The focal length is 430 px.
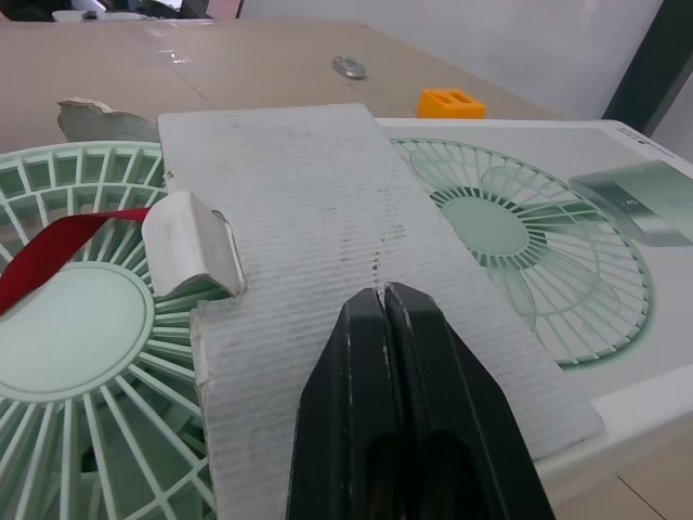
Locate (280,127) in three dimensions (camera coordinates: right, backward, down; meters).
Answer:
(-0.023, -0.155, -0.049)

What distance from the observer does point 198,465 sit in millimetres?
82

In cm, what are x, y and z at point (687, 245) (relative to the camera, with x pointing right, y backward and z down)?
(13.4, -16.1, -0.6)

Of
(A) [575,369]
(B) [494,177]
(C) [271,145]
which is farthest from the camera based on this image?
(B) [494,177]

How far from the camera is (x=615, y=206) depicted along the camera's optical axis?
0.580 ft

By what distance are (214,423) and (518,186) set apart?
5.87 inches

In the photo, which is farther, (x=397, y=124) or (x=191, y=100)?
(x=191, y=100)

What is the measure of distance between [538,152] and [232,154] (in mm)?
148

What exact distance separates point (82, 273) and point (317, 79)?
387mm

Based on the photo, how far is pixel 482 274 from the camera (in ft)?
0.400

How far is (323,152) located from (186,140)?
0.046m

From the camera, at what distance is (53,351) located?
0.310 ft

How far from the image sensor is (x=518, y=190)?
0.173 meters

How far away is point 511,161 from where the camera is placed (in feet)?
0.626

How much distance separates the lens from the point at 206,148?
14.0 centimetres

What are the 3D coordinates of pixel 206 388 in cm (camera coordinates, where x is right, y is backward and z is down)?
(-2.8, -8.5, 2.6)

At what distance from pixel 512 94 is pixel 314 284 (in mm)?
515

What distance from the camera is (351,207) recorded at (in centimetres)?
13.2

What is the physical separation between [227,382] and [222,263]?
3.0 centimetres

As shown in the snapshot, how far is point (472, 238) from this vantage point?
14.2 centimetres

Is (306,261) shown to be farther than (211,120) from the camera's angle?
No

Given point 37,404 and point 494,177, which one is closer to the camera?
point 37,404

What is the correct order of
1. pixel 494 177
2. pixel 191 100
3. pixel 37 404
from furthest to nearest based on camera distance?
1. pixel 191 100
2. pixel 494 177
3. pixel 37 404
